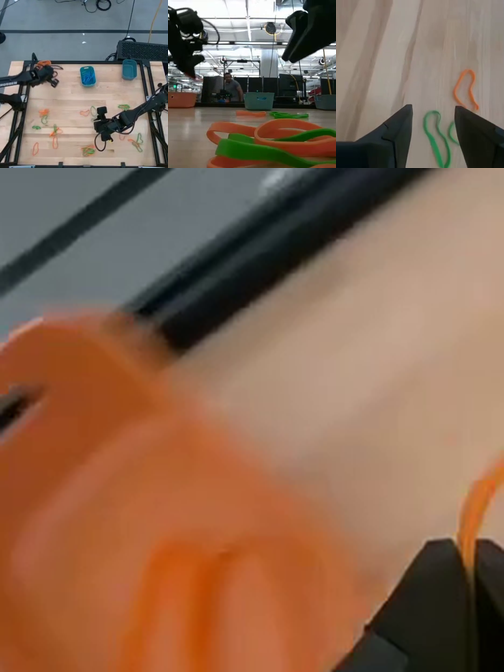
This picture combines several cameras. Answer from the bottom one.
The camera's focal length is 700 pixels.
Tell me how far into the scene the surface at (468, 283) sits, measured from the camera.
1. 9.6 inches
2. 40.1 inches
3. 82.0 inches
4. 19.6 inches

1. 9.6 inches

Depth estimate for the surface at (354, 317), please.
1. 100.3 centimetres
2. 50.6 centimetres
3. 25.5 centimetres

3. 25.5 centimetres

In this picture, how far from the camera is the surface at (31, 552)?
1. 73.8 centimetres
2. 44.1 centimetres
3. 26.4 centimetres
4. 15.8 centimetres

3. 26.4 centimetres

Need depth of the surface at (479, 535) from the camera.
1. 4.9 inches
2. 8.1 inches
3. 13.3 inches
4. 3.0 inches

2. 8.1 inches

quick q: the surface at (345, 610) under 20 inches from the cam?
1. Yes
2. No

1. Yes

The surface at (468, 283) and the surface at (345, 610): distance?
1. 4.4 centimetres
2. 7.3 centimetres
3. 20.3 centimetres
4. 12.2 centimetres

4. 12.2 centimetres

